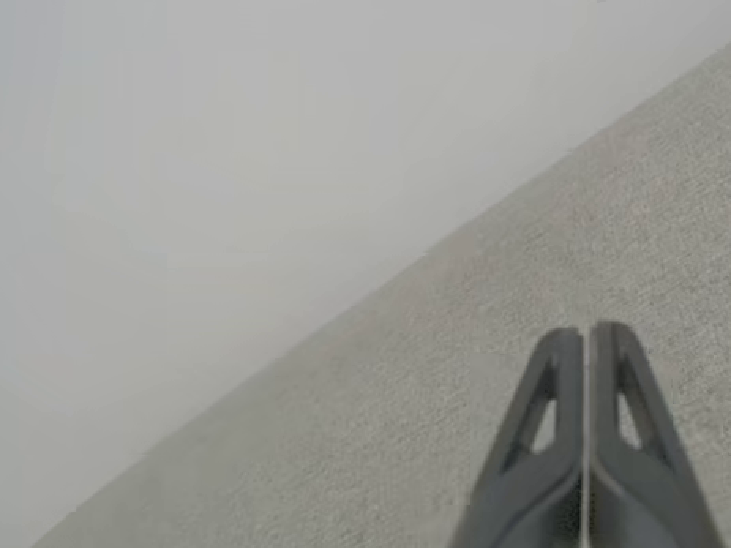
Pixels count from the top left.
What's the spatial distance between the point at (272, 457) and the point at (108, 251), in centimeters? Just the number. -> 27.6
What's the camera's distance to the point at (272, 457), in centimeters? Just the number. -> 42.6
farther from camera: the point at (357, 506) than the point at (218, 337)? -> No.
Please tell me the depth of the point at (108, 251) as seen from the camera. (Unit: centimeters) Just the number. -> 63.8
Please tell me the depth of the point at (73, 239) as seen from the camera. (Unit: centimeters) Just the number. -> 63.5
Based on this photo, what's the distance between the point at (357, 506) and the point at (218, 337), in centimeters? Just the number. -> 34.2
